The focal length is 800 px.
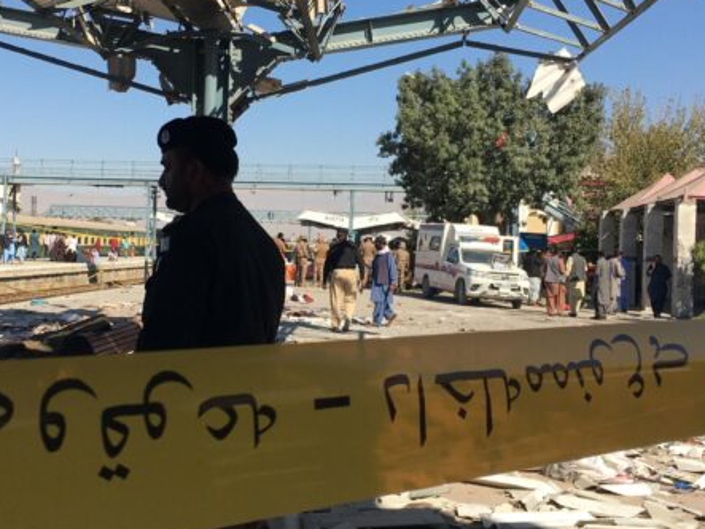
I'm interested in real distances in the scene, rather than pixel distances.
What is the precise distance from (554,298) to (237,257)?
2133cm

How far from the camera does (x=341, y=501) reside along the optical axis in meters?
2.15

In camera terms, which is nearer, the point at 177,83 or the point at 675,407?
the point at 675,407

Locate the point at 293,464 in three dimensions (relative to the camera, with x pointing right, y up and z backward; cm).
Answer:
(-16, -52, -209)

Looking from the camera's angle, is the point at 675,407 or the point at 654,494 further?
the point at 654,494

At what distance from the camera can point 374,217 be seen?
51153mm

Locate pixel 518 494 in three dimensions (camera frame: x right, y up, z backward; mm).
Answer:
(1122, -1579, -5686)

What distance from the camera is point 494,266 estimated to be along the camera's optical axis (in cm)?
2597

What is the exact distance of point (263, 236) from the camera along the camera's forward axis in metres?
2.32

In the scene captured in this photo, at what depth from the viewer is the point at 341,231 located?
607 inches

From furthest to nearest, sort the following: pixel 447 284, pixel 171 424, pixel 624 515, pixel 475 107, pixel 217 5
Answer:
pixel 475 107, pixel 447 284, pixel 217 5, pixel 624 515, pixel 171 424

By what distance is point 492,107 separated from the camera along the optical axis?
36067 millimetres

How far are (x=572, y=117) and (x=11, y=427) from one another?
36722mm

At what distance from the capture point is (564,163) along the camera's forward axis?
36.1m

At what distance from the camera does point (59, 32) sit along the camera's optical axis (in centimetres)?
928

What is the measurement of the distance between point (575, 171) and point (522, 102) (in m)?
3.85

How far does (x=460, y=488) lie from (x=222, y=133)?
13.6 feet

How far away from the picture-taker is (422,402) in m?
2.37

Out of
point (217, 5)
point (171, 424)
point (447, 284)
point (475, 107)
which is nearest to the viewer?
point (171, 424)

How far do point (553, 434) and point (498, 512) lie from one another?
282cm

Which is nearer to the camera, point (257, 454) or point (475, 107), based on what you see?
point (257, 454)

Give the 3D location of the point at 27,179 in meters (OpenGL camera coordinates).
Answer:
(-19.80, 5.20, -46.83)

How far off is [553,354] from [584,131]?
116ft
